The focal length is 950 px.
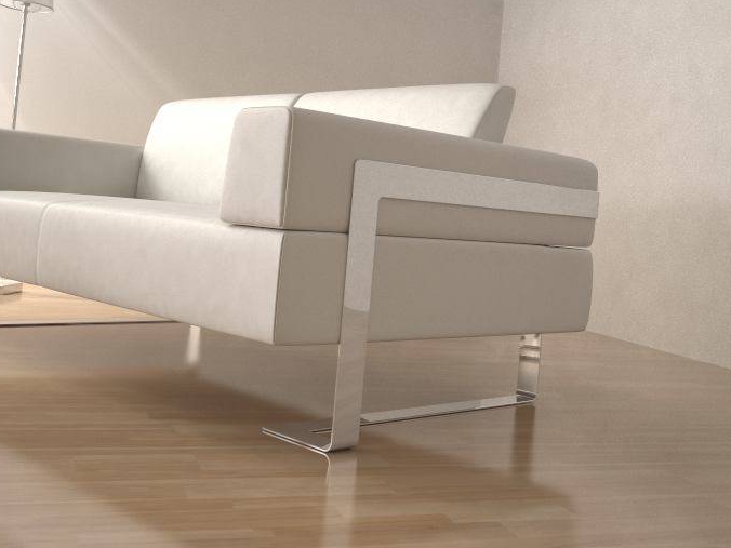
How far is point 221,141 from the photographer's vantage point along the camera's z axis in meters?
2.79

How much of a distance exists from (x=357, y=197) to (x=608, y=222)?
95.6 inches

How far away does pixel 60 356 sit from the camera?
243cm

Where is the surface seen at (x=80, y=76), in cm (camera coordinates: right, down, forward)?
(-129, -90, 431)

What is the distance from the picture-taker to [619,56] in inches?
150

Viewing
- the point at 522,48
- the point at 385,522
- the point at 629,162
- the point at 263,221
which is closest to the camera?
the point at 385,522

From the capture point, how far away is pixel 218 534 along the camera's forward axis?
4.03 feet

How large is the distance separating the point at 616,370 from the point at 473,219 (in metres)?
1.24

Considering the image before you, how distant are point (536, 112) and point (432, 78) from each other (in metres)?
0.63

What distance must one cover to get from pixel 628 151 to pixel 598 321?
2.33 ft

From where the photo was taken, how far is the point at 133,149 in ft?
10.2

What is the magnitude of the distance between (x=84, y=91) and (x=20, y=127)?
1.04 ft

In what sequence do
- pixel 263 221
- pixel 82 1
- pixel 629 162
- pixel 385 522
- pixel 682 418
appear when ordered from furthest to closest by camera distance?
1. pixel 82 1
2. pixel 629 162
3. pixel 682 418
4. pixel 263 221
5. pixel 385 522

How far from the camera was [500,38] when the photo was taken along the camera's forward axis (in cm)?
490

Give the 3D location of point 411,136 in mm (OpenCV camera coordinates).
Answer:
(84, -251, 1712)

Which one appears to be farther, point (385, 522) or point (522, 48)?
point (522, 48)

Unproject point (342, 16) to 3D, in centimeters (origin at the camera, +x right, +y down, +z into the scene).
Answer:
(-12, -128, 464)

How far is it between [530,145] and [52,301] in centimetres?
228

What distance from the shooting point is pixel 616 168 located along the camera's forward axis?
3787 mm

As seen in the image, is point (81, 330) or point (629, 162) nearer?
point (81, 330)

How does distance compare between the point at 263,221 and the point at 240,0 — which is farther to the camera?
the point at 240,0

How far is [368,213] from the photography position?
165cm

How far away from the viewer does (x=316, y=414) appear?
196cm
